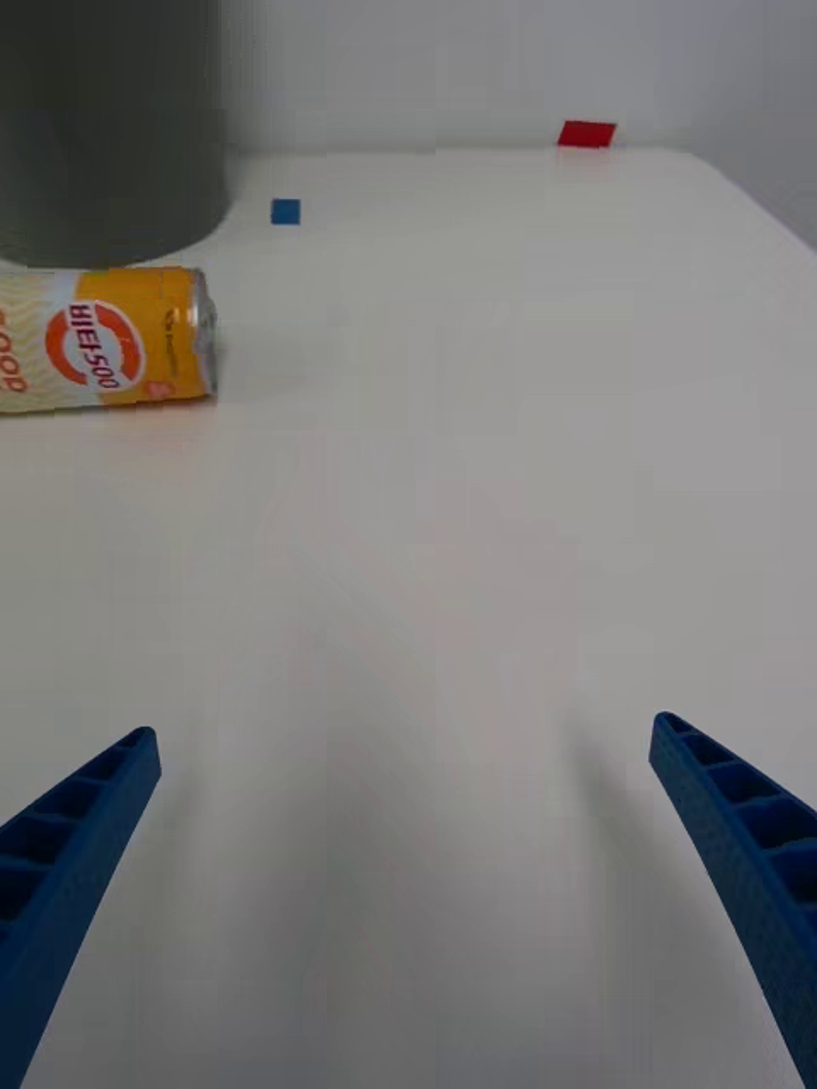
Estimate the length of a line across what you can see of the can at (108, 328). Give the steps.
Actual span ≈ 5.4 cm
Endpoints: (108, 269), (108, 407)
Apparent span = 407 − 269 = 138 px
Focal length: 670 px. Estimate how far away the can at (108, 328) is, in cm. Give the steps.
Distance from the camera = focal length × actual span ÷ apparent span = 670 × 5.4 ÷ 138 = 26.2 cm
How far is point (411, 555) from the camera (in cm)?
24.3
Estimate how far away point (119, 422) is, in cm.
28.4
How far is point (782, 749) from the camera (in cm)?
19.9
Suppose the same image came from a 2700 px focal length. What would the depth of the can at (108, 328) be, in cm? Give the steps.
Distance from the camera = focal length × actual span ÷ apparent span = 2700 × 5.4 ÷ 138 = 105.7 cm
